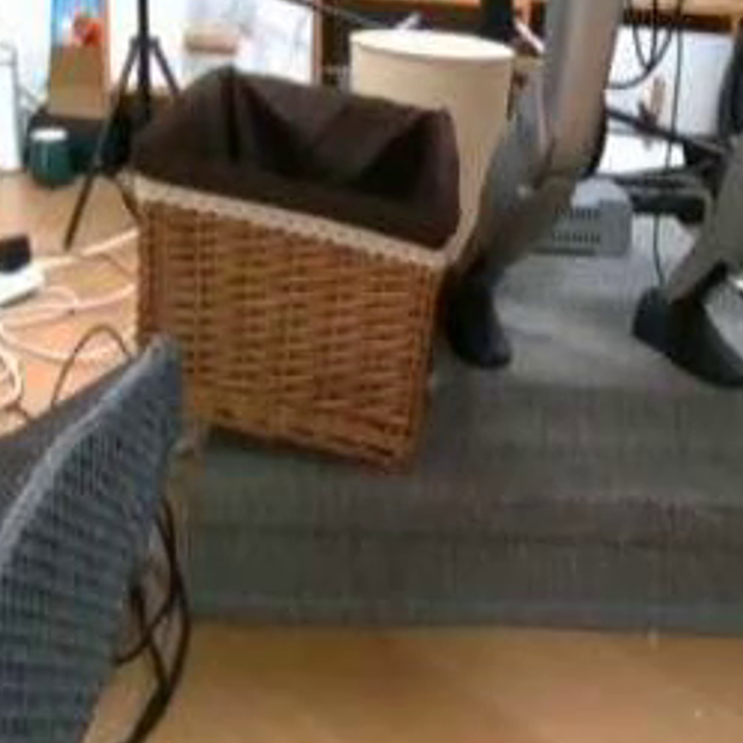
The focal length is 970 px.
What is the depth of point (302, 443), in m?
1.016
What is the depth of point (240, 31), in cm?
224.1
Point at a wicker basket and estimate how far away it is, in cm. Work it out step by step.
Position in the image: (302, 314)
Opposite edges: (140, 294), (428, 360)
Apparent size = sqrt((428 - 140)**2 + (360 - 294)**2) = 295 px
Physical size ~ 29.2 cm
Depth = focal length * physical size / apparent size = 970 * 29.2 / 295 = 96.0 cm
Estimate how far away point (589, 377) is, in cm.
125.4
